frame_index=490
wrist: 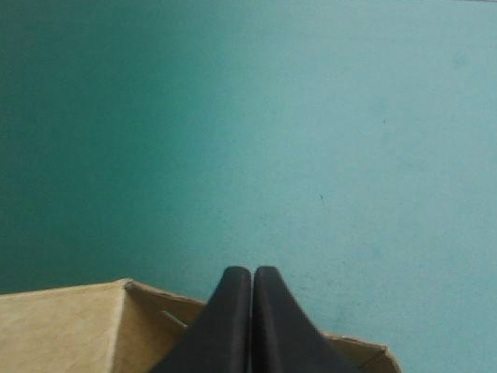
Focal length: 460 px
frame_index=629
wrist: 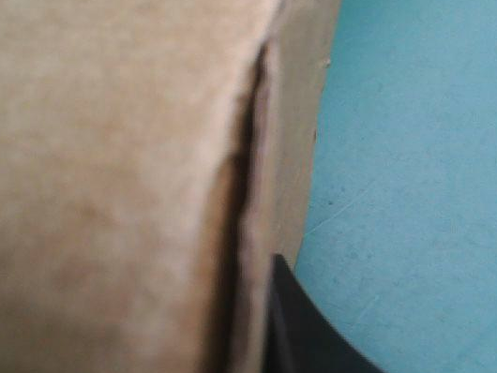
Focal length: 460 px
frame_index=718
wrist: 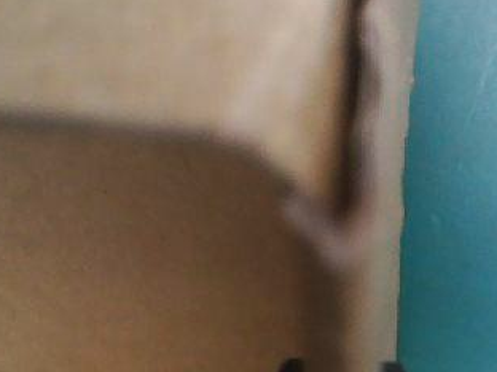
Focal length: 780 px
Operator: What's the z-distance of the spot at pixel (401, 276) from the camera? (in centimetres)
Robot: 22.0
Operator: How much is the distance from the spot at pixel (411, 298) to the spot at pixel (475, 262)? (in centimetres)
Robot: 2.1
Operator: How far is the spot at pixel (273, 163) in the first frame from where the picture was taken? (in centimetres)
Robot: 39.9
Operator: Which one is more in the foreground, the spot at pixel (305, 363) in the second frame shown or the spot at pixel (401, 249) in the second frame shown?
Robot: spot at pixel (305, 363) in the second frame shown
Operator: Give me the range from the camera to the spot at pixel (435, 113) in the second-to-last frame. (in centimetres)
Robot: 23.9
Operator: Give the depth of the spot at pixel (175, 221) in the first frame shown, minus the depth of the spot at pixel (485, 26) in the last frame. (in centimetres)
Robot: 17.6
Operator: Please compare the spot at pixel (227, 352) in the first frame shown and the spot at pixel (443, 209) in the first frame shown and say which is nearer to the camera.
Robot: spot at pixel (227, 352) in the first frame shown
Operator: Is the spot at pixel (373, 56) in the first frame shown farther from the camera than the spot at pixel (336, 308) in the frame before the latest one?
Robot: yep
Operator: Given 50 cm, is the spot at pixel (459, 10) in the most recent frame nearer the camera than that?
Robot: yep
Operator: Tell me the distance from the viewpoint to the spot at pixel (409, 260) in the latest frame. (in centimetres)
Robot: 21.9
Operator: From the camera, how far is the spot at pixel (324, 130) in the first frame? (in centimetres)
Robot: 40.6
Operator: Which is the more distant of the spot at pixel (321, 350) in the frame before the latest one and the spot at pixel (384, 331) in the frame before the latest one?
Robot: spot at pixel (384, 331) in the frame before the latest one
